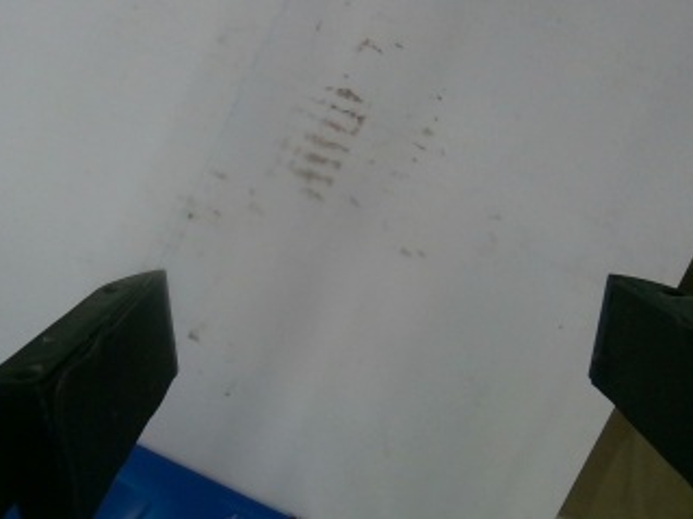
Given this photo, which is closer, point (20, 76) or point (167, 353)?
point (167, 353)

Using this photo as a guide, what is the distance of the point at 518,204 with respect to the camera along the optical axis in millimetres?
298

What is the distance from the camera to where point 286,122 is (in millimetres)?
296

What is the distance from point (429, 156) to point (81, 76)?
9.00 inches

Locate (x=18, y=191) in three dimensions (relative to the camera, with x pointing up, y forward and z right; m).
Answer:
(0.044, 0.295, -0.211)

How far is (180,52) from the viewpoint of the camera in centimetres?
29.5

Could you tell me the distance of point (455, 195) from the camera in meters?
0.297

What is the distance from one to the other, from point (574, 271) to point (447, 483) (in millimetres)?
157

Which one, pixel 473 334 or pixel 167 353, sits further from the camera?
pixel 473 334

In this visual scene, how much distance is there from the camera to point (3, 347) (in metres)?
0.296

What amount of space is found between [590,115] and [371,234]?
156 mm

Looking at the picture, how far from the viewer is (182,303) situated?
296 mm

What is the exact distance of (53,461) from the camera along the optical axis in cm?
6.0

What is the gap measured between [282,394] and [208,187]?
140 millimetres

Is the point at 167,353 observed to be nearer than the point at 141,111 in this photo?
Yes

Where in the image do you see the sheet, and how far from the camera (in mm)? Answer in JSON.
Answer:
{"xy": [200, 130], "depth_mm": 296}

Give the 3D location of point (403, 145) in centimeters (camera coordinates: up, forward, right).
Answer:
(7.1, 29.6, 3.6)

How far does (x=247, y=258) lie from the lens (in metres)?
0.296
